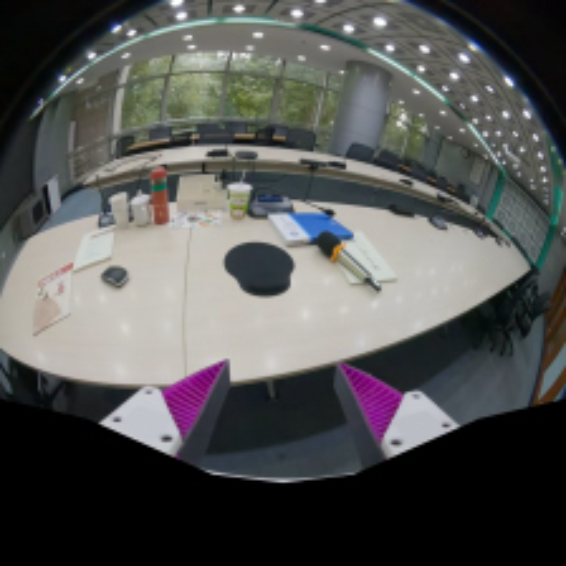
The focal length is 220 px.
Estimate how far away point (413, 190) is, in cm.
236.2
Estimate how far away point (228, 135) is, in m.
2.357
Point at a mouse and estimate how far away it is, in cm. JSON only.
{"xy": [114, 276], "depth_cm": 48.8}
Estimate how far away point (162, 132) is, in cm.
315.1
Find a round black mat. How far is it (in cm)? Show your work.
Pixel: (258, 266)
Edge pixels: (226, 269), (291, 269)
Size in pixels = 291 - 226 = 65 px
Real size: about 19.2 cm
Distance = focal length * real size / size in pixels = 220 * 19.2 / 65 = 65.0 cm
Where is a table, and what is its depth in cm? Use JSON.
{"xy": [178, 317], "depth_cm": 46.8}
